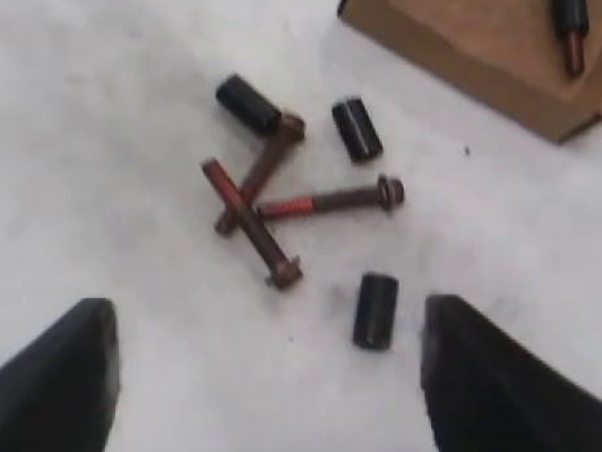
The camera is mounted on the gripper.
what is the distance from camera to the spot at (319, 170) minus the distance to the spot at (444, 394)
~22.1cm

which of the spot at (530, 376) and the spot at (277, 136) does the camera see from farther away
the spot at (277, 136)

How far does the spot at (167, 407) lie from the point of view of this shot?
~29.1cm

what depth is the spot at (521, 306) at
~33.5cm

